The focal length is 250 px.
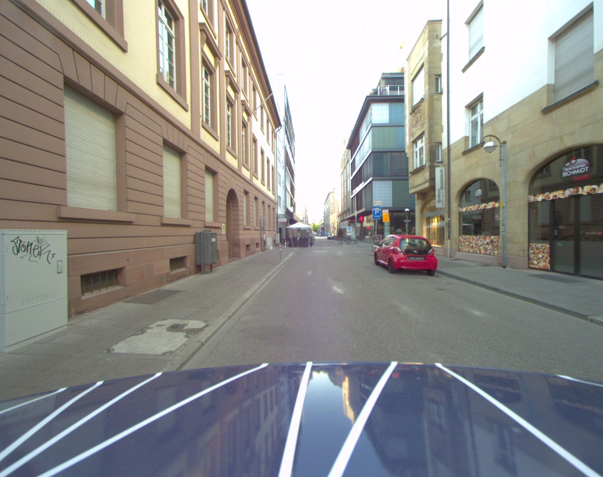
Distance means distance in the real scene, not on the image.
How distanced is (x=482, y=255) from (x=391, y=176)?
774 inches

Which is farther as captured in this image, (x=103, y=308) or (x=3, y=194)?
(x=103, y=308)

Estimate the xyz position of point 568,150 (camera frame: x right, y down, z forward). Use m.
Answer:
(7.46, -2.44, 6.69)

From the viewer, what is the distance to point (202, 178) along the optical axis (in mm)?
9490

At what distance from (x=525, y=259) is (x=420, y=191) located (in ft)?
24.4

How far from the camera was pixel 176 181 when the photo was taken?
26.7 ft

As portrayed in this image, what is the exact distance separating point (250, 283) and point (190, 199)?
3.46 m

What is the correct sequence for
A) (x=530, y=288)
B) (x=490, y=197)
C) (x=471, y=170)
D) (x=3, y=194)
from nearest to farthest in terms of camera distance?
(x=3, y=194) < (x=530, y=288) < (x=471, y=170) < (x=490, y=197)

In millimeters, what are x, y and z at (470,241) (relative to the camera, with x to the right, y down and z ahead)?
(8010, 131, 11561)

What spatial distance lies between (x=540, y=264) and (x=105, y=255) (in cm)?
1201

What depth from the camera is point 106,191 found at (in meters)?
5.45

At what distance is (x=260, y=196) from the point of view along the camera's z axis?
64.3 feet

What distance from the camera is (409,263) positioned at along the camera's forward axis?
868 cm

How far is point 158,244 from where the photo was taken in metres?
6.81

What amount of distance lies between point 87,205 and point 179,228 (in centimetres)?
279

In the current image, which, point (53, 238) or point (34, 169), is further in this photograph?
point (53, 238)

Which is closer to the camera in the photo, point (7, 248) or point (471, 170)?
point (7, 248)

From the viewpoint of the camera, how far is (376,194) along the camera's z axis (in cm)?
2873

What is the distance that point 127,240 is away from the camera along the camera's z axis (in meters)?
5.68

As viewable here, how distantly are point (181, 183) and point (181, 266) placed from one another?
8.68 feet

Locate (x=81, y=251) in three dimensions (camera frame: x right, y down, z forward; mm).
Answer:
(-3898, 235, 4605)

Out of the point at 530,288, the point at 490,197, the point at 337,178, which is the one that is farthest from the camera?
the point at 337,178

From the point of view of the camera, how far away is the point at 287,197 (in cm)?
3772
